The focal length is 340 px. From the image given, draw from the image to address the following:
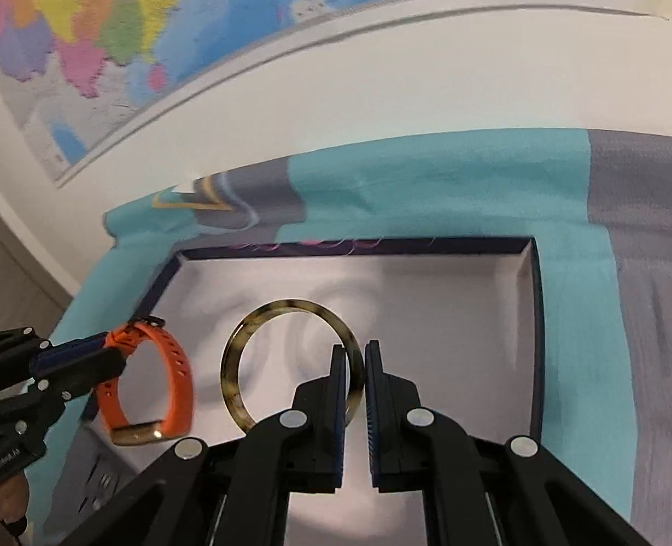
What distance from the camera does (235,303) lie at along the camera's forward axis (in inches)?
10.03

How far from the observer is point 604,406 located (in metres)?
0.111

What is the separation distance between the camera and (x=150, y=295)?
27.2 cm

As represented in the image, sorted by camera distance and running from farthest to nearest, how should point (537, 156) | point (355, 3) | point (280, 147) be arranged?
point (280, 147) > point (537, 156) > point (355, 3)

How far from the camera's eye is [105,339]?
0.149 m

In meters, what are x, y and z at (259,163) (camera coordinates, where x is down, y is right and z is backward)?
(-0.110, -0.077, -0.319)

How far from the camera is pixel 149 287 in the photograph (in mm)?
274

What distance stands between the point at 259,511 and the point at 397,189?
252 millimetres

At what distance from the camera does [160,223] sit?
431 millimetres

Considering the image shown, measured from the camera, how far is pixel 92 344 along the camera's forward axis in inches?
5.65

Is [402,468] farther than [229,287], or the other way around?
[229,287]

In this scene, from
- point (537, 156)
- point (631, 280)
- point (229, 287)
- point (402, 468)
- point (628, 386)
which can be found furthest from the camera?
point (229, 287)

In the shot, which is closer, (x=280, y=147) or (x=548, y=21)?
(x=548, y=21)

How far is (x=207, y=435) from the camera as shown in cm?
18.4

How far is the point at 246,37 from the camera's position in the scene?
219 mm

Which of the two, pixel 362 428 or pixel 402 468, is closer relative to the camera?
pixel 402 468

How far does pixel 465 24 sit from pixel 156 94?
1.015 feet

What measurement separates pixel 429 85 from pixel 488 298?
0.157 metres

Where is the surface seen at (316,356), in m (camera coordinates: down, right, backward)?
(0.050, -0.012, -0.196)

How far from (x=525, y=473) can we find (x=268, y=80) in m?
0.301

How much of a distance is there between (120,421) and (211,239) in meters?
0.237

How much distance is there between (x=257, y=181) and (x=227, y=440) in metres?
0.238

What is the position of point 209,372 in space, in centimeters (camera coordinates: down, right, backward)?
(7.0, -9.0, -21.8)
